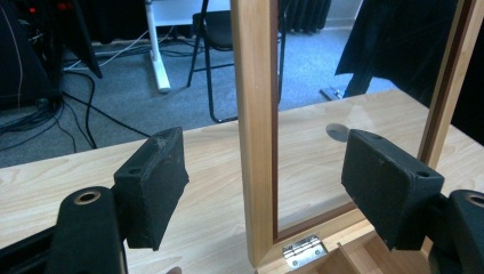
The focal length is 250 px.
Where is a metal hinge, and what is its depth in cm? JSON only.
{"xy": [306, 250], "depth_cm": 21.8}
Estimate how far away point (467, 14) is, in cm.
20.7
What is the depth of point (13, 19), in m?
0.990
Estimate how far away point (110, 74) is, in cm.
155.3
